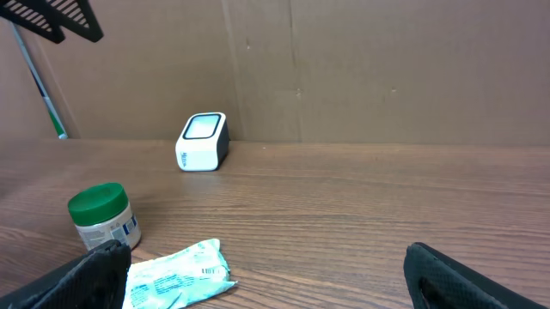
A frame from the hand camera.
- I need to center on the jar. Shift left or right?
- Left, judging by the image.
- Would moving the gripper 20 inches in its pointing direction leave it still before the jar? True or false?
- False.
